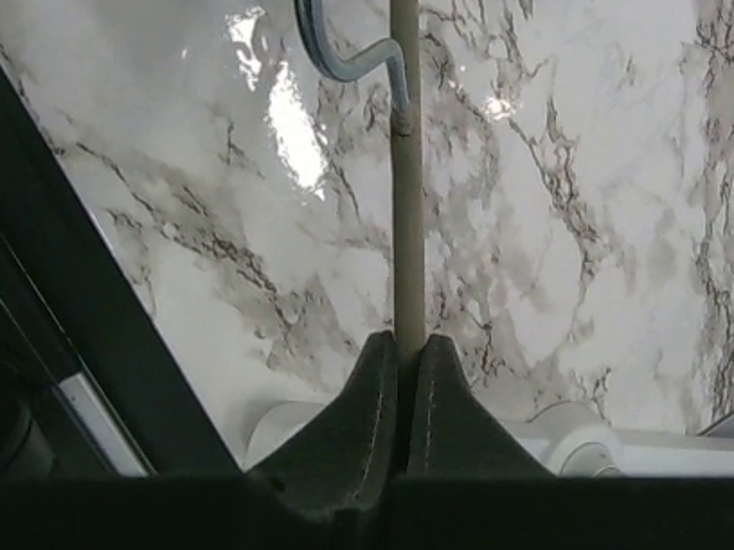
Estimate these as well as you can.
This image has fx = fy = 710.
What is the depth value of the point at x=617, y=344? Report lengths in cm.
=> 39.9
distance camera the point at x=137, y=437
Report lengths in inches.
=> 12.7
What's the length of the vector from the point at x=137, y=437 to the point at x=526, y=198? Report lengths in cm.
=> 21.1
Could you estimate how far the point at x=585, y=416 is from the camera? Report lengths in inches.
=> 15.4
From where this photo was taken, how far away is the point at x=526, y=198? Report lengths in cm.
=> 34.7
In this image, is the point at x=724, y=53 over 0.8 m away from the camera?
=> No
